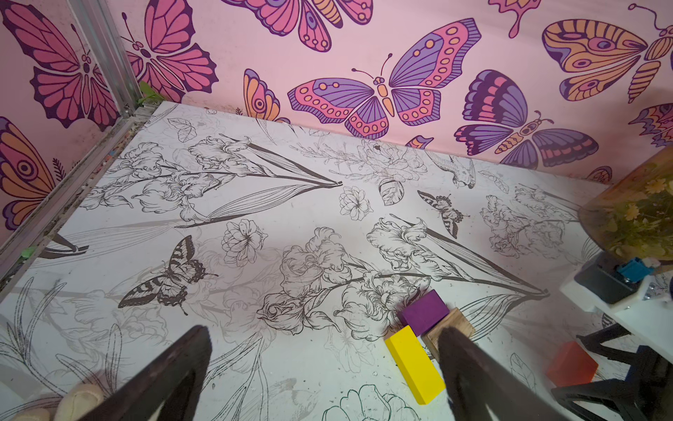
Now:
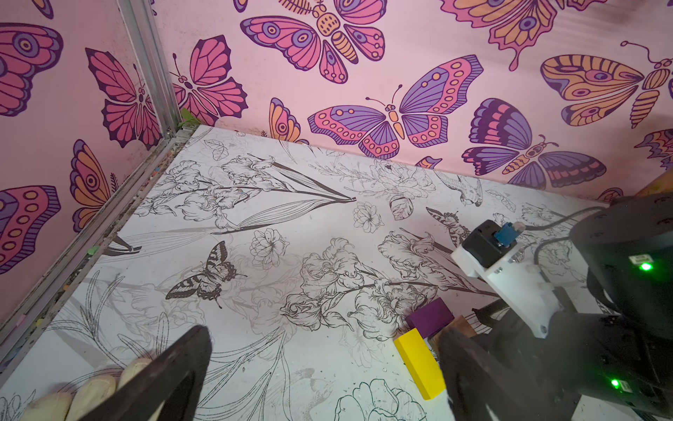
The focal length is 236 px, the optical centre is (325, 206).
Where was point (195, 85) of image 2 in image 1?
[153, 53]
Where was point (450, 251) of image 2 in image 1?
[443, 237]
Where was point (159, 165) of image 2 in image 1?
[114, 149]
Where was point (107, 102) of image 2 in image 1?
[38, 71]
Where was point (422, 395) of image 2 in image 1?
[416, 399]
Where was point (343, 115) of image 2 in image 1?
[327, 89]
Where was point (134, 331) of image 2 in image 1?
[78, 349]
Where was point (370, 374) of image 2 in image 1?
[359, 380]
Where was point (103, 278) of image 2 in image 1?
[39, 286]
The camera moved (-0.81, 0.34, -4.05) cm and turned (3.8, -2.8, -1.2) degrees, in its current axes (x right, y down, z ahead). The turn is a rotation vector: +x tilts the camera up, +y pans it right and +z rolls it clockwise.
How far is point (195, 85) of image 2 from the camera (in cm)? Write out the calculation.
In image 1: (153, 53)
Lens distortion: small, but non-square pixels can throw off triangulation
Depth by eye ≈ 48.1 cm
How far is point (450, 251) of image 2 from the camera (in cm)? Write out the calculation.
In image 1: (443, 237)
Lens distortion: small
With the camera's turn undone = (443, 237) rotated by (-3.8, 2.8, 1.2) degrees = (458, 257)
Parallax in x = 458 - 450 = 8 px, too small to triangulate
Depth by eye ≈ 40.1 cm
